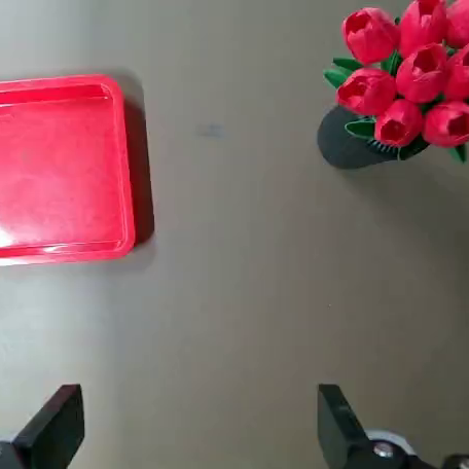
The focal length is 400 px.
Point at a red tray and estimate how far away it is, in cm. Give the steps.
Location: (16, 165)
Endpoints: (8, 82), (23, 263)
Apparent size = sqrt((23 - 8)^2 + (263 - 82)^2) = 182 px
True size ≈ 26.0 cm
Depth = focal length * true size / apparent size = 400 * 26.0 / 182 = 57.1 cm
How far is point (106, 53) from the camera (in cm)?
58.1
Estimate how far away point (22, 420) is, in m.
0.66
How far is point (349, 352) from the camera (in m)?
0.63
